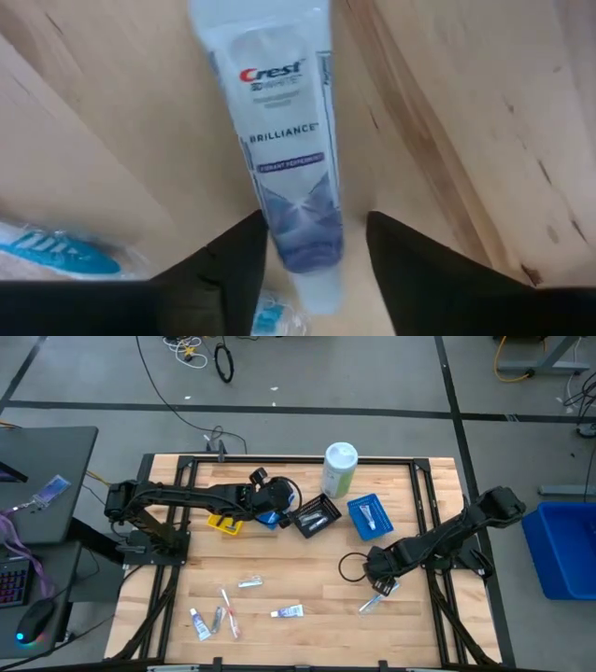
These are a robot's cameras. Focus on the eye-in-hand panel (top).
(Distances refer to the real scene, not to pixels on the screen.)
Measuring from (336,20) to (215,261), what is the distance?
0.074 meters

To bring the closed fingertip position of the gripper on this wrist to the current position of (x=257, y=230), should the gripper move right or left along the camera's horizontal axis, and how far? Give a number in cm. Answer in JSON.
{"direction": "left", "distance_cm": 2.1}

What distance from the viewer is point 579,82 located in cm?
9.8

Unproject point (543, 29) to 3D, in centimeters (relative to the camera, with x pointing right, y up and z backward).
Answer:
(7.6, 4.3, -9.2)

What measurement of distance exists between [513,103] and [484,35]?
0.083 ft

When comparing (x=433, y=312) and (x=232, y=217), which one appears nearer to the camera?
(x=433, y=312)

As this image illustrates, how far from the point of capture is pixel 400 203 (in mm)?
113

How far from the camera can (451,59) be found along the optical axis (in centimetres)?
9.4

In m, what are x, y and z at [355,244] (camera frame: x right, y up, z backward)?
(0.024, -0.029, -0.120)

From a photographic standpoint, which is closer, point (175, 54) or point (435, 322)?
point (435, 322)

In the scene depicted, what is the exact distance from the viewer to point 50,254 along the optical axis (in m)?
0.107

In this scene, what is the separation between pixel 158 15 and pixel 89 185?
0.063 metres

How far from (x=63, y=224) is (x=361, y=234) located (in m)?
0.112

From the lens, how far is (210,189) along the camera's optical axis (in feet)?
0.356

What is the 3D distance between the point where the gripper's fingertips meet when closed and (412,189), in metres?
0.035

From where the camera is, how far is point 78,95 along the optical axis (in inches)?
3.72

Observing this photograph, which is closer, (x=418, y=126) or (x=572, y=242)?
(x=418, y=126)

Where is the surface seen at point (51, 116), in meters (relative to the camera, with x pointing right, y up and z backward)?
(-0.078, 0.017, -0.097)

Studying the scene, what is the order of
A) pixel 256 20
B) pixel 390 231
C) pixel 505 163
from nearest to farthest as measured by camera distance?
pixel 256 20 → pixel 390 231 → pixel 505 163

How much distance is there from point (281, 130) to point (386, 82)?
0.042 m

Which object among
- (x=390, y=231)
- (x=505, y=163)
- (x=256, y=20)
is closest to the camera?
(x=256, y=20)

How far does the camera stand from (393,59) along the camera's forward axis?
9.4 centimetres

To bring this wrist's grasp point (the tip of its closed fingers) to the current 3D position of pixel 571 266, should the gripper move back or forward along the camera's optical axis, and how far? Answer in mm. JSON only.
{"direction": "forward", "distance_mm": 19}

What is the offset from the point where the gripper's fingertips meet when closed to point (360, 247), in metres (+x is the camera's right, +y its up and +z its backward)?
(0.015, -0.012, -0.011)

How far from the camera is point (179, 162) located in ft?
0.342

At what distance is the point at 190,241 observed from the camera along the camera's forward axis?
0.382ft
